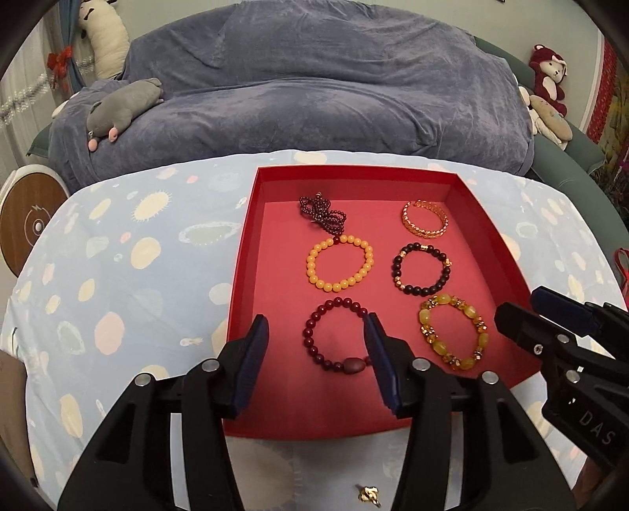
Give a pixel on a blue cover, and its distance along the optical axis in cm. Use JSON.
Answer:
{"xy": [314, 98], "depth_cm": 68.2}

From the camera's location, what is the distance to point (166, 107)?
0.74 m

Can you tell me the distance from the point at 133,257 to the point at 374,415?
0.951 ft

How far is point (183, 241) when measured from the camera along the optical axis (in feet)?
0.79

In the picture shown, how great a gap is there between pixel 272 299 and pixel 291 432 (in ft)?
0.36

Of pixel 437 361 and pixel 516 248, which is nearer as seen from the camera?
pixel 437 361

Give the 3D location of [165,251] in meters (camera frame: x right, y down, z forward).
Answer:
(-0.165, -0.004, 0.231)

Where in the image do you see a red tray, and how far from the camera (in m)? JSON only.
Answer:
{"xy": [274, 275], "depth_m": 0.214}

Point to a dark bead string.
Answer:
(322,214)

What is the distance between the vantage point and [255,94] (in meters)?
0.73

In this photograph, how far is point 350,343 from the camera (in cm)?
17.6

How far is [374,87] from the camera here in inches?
31.80

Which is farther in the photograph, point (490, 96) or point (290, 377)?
point (490, 96)

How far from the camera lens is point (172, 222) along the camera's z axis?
0.851 ft

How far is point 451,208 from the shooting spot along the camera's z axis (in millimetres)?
269

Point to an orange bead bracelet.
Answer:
[310,267]

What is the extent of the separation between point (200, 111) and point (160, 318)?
0.78 metres

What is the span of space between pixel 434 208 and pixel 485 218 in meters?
0.07

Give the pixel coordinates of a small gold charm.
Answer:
(368, 493)

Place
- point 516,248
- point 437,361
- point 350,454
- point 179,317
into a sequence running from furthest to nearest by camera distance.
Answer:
point 516,248 → point 179,317 → point 437,361 → point 350,454

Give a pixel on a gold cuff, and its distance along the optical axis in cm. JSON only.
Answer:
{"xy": [413, 228], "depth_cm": 24.5}

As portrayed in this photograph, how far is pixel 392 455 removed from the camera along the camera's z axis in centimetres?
12.1

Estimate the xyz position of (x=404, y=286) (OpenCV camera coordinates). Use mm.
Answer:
(79, 27, 203)
